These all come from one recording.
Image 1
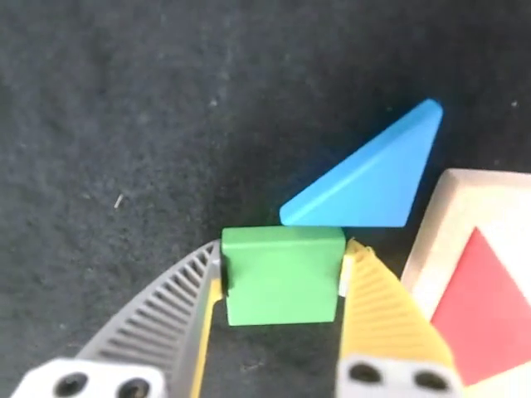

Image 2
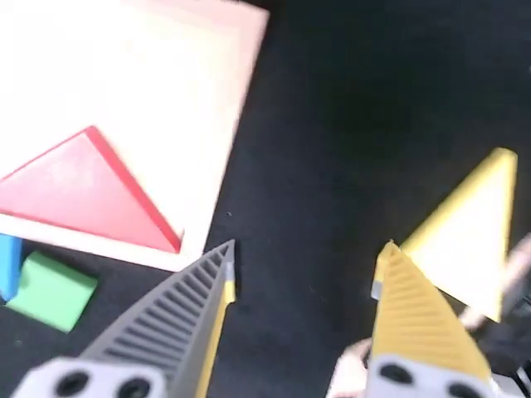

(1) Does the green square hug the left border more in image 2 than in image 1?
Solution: Yes.
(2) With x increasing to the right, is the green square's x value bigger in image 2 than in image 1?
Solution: No.
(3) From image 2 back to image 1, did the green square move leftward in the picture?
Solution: No.
